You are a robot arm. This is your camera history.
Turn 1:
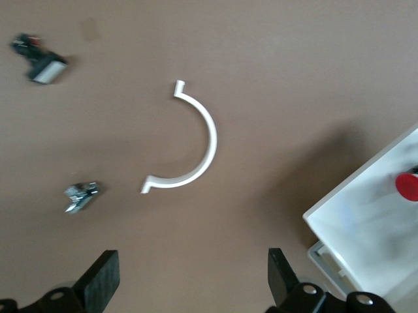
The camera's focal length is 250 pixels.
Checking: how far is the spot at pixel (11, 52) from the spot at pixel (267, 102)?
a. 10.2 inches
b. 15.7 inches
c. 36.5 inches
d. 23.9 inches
b. 15.7 inches
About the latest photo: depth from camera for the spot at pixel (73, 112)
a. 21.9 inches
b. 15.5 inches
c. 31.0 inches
b. 15.5 inches
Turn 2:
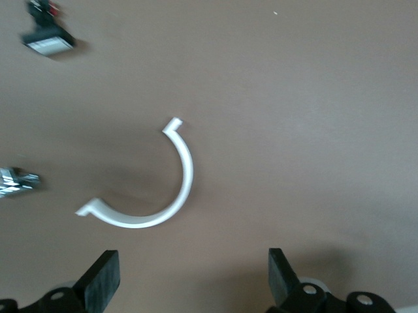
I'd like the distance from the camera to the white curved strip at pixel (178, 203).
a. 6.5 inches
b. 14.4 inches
b. 14.4 inches
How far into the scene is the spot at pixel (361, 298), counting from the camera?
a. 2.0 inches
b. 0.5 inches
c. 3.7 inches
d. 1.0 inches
c. 3.7 inches
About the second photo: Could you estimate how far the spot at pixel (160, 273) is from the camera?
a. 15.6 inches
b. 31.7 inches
a. 15.6 inches
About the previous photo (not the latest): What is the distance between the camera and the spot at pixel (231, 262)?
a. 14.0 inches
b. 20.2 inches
b. 20.2 inches
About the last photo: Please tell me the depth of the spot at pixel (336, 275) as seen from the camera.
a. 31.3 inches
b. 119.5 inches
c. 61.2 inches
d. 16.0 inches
d. 16.0 inches
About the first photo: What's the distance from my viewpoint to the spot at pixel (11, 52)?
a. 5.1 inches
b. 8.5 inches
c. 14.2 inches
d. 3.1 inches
c. 14.2 inches
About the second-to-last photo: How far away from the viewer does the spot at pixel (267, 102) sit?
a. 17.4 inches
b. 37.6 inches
a. 17.4 inches
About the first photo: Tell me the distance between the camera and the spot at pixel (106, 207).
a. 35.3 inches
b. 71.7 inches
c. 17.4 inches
c. 17.4 inches
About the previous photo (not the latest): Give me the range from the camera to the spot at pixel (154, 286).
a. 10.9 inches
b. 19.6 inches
b. 19.6 inches
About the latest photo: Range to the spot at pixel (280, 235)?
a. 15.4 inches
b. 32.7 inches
a. 15.4 inches
